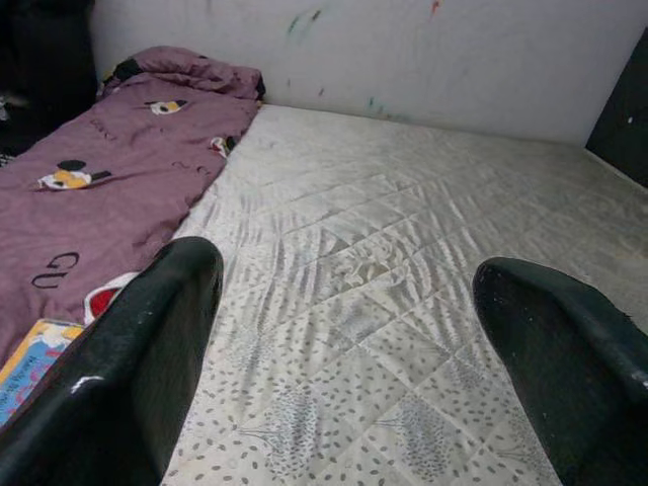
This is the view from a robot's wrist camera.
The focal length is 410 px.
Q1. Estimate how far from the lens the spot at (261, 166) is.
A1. 101.3 cm

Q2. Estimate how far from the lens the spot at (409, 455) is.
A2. 44.9 cm

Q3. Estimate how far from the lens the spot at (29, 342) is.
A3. 48.0 cm

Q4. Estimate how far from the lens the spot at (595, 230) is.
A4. 99.0 cm

